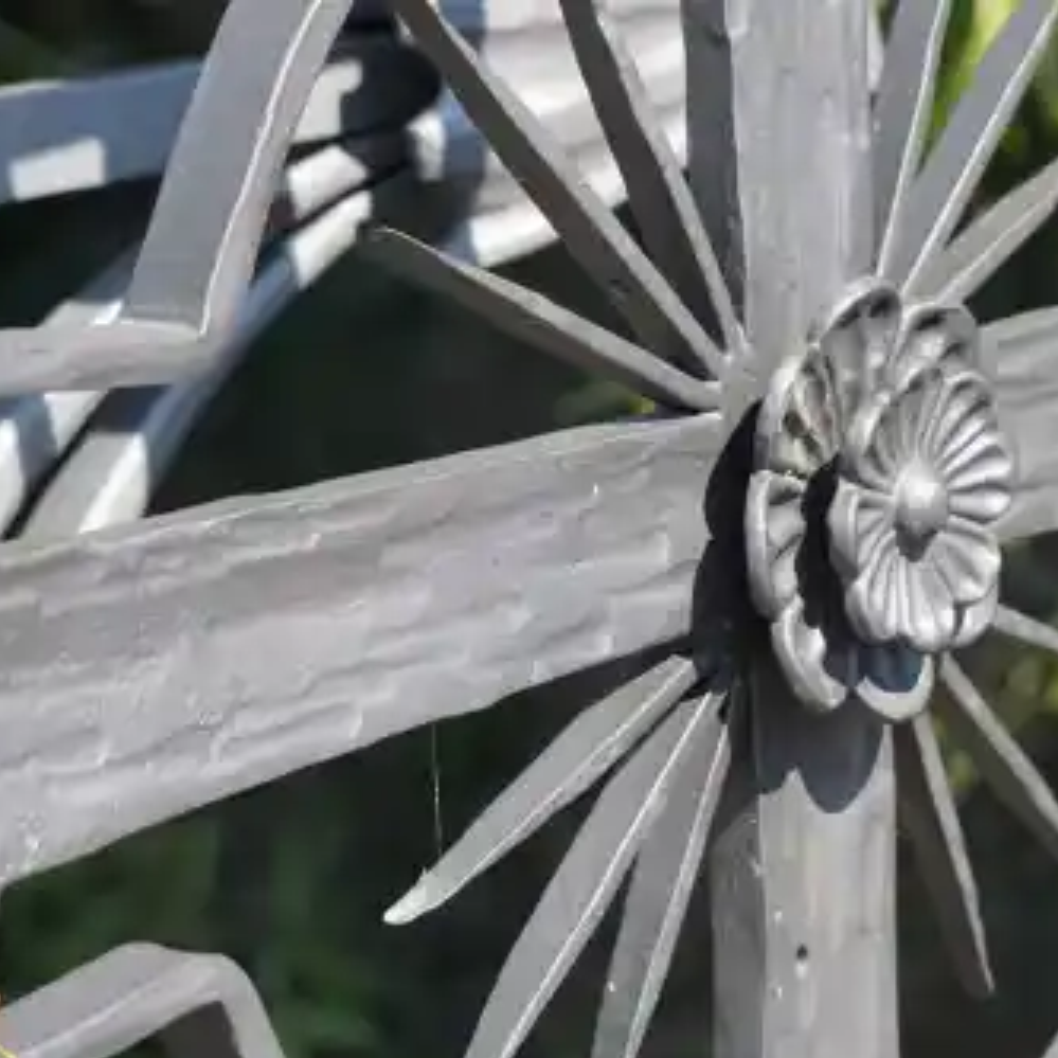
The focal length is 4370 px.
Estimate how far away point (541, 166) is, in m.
0.90
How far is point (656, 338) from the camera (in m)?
0.93
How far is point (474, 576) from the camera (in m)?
0.89
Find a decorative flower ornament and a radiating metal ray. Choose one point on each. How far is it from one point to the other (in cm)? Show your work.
Decorative flower ornament: at (878, 503), depth ~ 93.6 cm
Radiating metal ray: at (541, 322), depth ~ 89.6 cm
Gap in the image plane ~ 7.8 cm
Depth gap = 93.6 - 89.6 = 4.0 cm
Total distance = sqrt(gap in the image plane**2 + depth gap**2) = sqrt(7.8**2 + 4.0**2) = 8.8 cm
